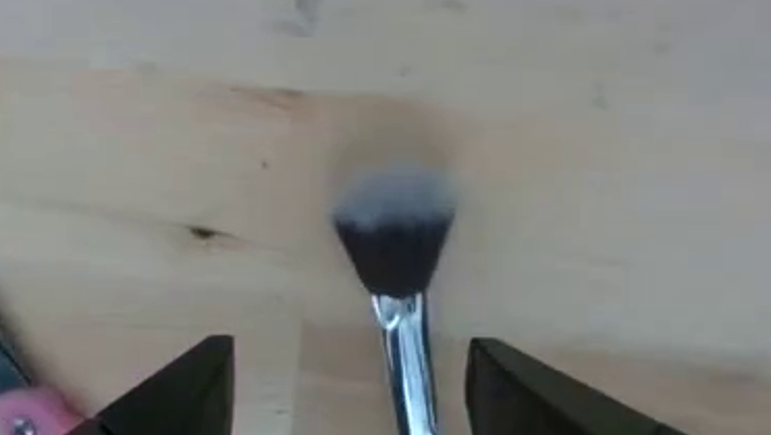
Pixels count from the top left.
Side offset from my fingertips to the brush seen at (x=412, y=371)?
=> Right 1.7 cm.
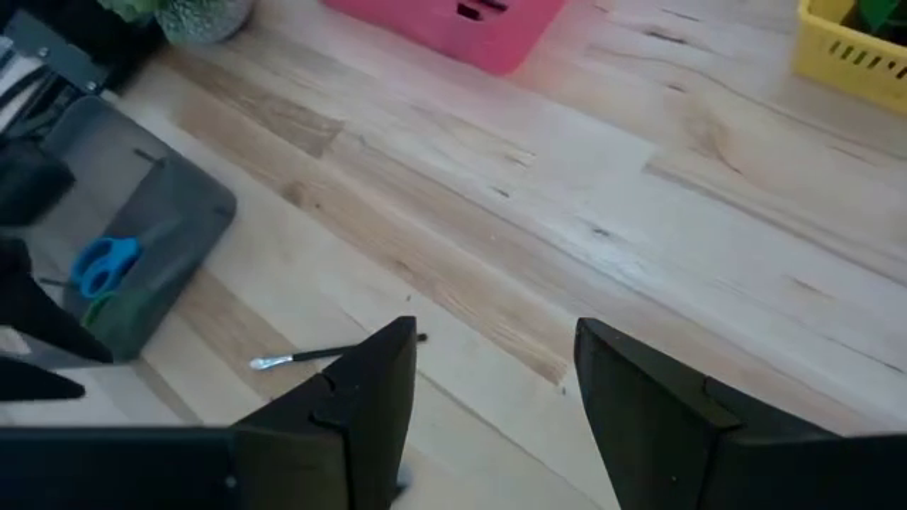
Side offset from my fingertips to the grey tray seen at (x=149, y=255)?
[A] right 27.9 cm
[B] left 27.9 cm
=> [B]
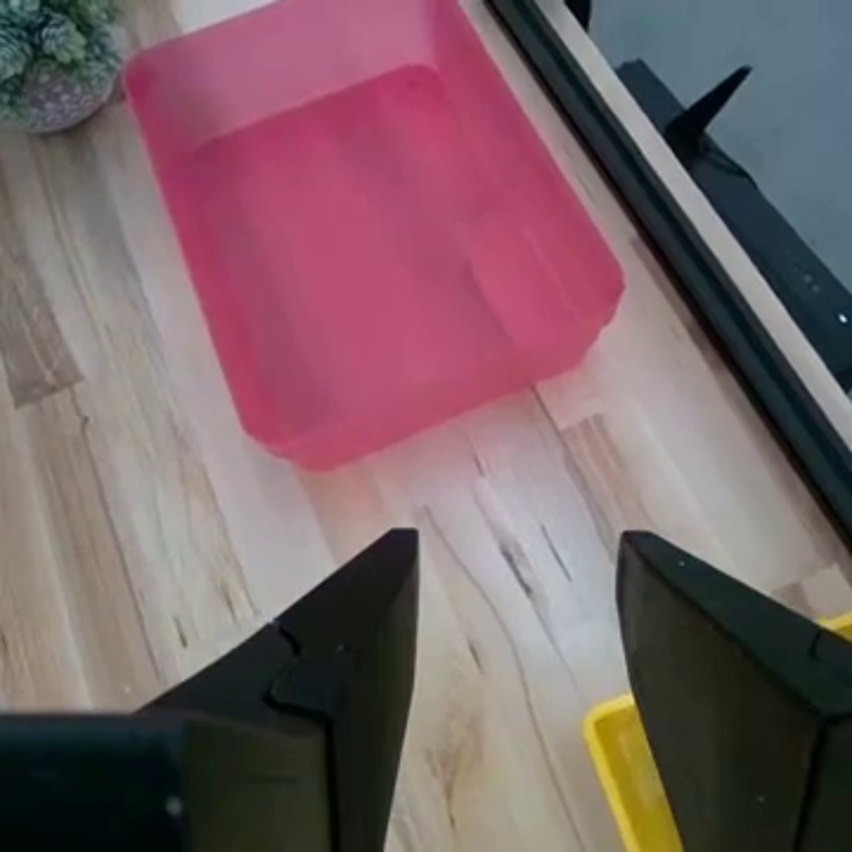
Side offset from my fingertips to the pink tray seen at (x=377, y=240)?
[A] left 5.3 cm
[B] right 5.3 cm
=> [A]
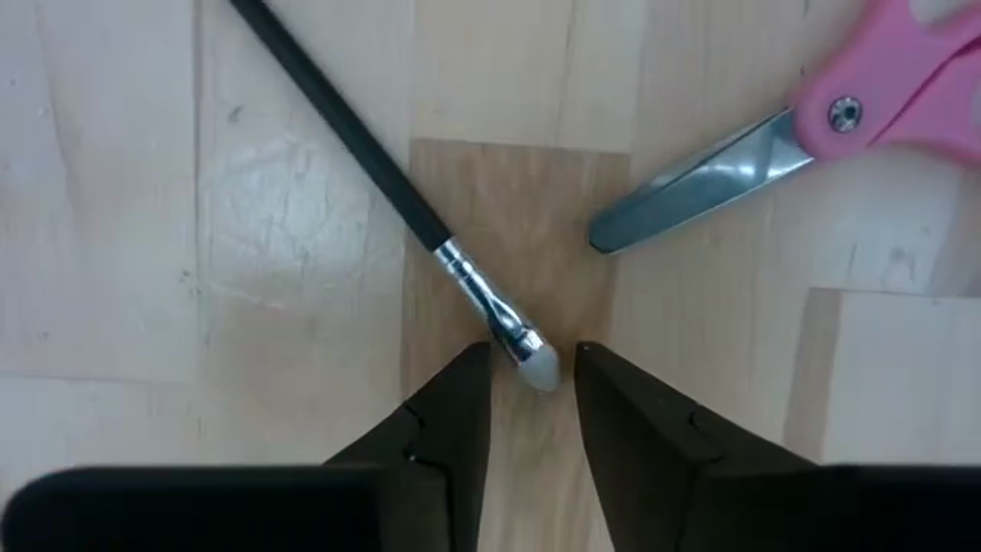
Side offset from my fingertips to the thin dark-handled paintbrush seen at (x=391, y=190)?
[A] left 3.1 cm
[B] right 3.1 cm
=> [A]
